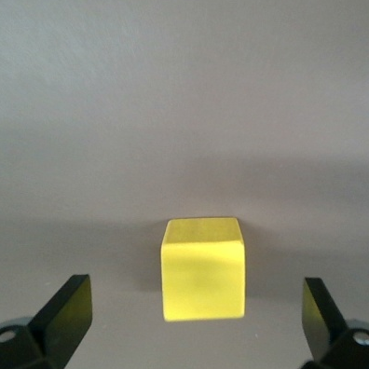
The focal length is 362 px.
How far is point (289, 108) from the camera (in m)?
0.251
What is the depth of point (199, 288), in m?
0.209
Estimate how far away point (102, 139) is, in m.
0.249
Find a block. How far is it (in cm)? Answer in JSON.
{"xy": [203, 268], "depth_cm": 20.8}
